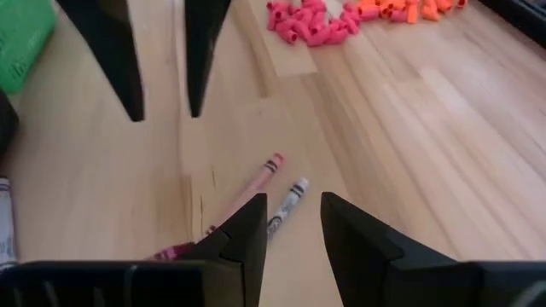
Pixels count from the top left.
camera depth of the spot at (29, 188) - 8 inches.
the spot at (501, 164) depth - 8 inches.
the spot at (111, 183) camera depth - 8 inches.
